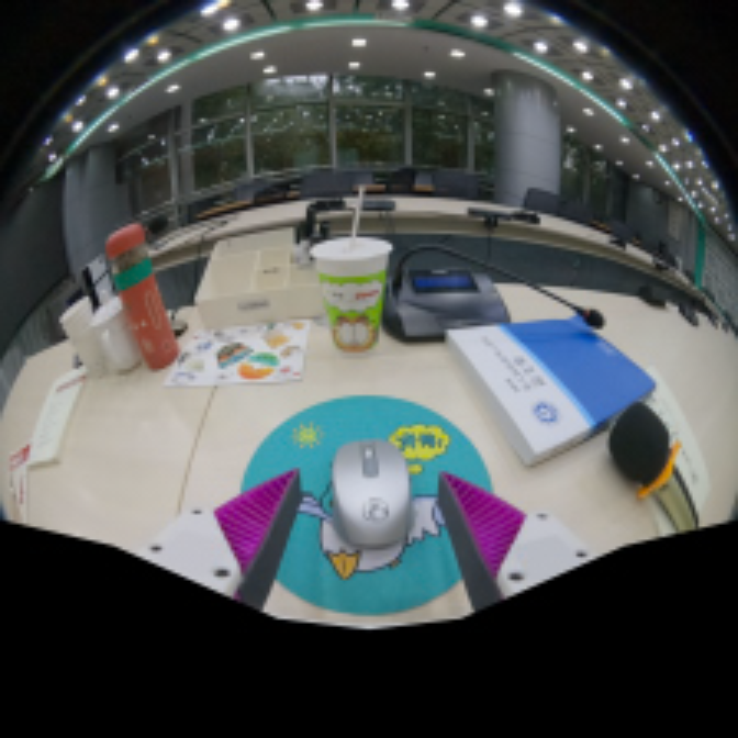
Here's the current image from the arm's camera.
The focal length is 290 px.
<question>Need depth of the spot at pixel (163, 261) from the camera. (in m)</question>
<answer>1.26 m</answer>
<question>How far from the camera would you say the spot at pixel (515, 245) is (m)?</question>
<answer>2.31 m</answer>
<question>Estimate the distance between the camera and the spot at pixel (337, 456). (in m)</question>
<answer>0.22 m</answer>
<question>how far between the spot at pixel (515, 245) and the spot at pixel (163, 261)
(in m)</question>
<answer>2.85 m</answer>
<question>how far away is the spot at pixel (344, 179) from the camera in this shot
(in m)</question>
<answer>2.07 m</answer>
